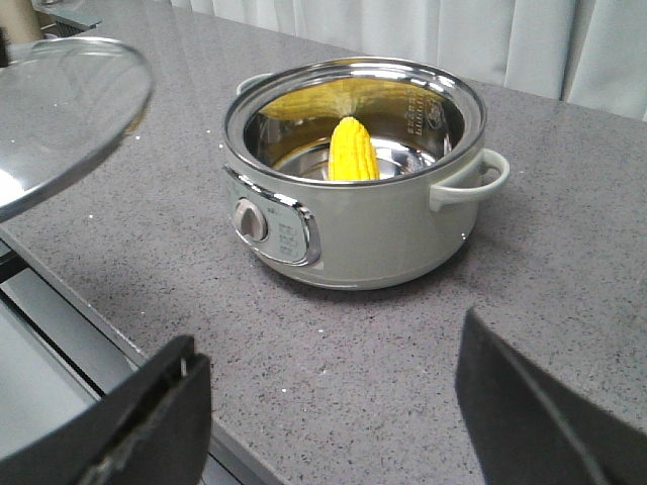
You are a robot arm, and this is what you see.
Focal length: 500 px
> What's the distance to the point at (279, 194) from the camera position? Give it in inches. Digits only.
15.5
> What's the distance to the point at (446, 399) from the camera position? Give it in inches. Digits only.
14.9
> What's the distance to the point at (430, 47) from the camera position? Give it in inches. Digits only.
31.6
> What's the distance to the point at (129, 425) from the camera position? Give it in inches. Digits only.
3.1
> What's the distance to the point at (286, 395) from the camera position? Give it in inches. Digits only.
15.4
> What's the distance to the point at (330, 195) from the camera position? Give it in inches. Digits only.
14.8
